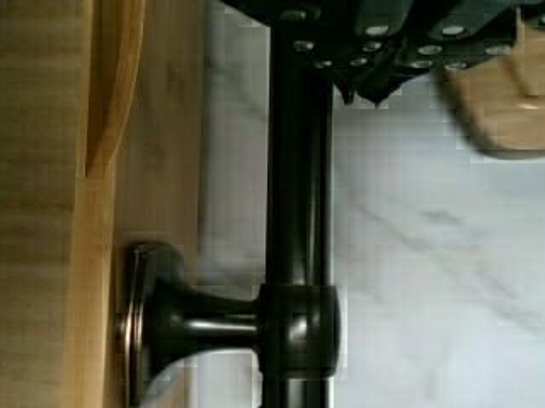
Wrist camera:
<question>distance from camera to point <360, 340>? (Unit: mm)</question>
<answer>around 235 millimetres</answer>
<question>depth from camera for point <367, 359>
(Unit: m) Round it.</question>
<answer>around 0.23 metres</answer>
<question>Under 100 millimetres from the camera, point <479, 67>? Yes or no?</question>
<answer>no</answer>
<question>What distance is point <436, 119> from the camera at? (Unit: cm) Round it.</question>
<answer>around 24 centimetres</answer>
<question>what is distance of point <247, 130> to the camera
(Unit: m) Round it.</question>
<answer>around 0.25 metres</answer>
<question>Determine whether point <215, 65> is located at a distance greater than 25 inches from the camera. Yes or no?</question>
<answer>no</answer>
